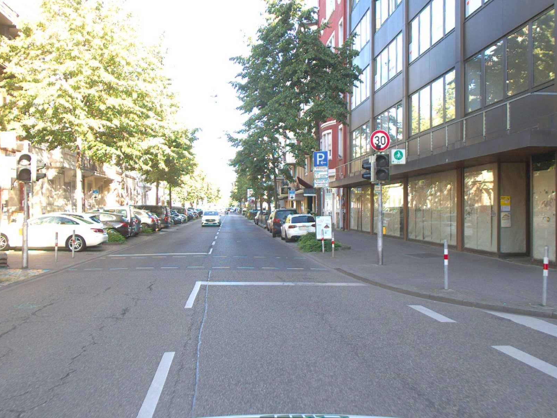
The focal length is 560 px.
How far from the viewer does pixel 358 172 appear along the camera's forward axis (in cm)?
3478

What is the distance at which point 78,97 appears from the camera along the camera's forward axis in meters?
23.5

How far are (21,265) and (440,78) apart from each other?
1604 centimetres

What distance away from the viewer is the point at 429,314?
29.0ft

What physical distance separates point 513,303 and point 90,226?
1670 centimetres

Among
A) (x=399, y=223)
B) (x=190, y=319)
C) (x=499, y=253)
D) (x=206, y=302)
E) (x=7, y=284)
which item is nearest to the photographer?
(x=190, y=319)

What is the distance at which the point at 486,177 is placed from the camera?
17.6 metres

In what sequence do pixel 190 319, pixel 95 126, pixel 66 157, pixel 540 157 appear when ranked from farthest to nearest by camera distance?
pixel 66 157 → pixel 95 126 → pixel 540 157 → pixel 190 319

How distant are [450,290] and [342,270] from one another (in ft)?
15.4

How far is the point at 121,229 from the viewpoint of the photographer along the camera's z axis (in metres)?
28.7

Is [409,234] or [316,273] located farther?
[409,234]

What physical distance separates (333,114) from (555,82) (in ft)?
32.9

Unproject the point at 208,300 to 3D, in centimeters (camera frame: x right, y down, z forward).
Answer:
(-125, 154, 993)

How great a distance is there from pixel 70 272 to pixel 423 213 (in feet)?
47.1

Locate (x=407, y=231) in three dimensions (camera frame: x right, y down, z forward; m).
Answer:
(5.81, 0.94, 25.41)

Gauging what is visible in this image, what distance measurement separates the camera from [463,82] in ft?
63.3

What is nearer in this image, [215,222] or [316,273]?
[316,273]

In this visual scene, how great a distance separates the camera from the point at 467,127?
19.1 metres

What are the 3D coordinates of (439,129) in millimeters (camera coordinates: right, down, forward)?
(6137, -2897, 21490)

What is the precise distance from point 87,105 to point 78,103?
14.2 feet

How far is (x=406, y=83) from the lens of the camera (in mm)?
25290

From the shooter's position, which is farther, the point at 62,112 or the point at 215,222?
the point at 215,222

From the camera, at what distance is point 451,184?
67.4 feet
